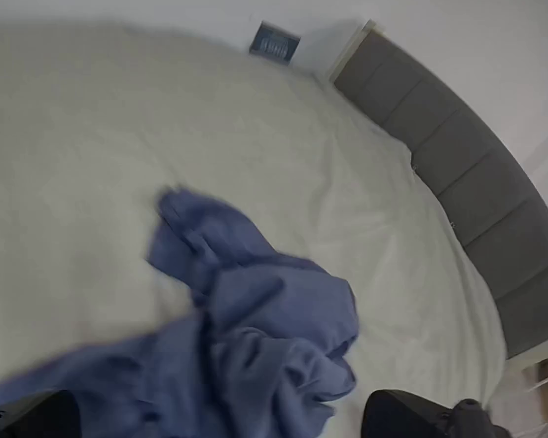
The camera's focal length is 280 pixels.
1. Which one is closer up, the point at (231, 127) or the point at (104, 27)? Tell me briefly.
That's the point at (231, 127).
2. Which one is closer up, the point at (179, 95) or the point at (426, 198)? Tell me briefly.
That's the point at (179, 95).
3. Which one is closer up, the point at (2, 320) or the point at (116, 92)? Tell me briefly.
That's the point at (2, 320).
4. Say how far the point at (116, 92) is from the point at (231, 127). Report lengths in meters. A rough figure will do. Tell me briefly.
roughly 0.20 meters
